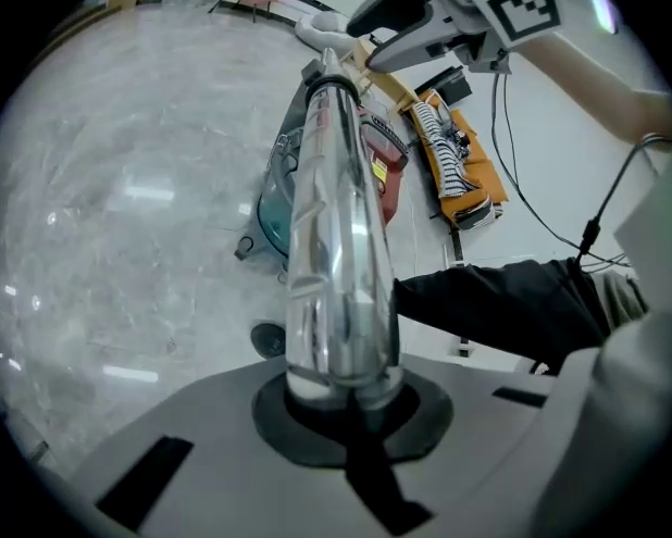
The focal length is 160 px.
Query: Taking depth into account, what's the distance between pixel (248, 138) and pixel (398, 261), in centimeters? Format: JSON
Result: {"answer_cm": 107.4}
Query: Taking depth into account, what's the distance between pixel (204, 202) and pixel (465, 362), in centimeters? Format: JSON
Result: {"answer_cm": 196.5}
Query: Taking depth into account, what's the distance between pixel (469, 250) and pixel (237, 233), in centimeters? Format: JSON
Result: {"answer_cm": 208.1}
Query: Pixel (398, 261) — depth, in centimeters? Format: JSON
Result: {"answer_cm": 106.2}
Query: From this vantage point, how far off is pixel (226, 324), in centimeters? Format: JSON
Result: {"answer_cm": 43.8}
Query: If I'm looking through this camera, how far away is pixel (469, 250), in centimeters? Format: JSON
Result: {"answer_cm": 152.0}
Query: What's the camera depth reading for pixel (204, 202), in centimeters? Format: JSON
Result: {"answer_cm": 43.5}
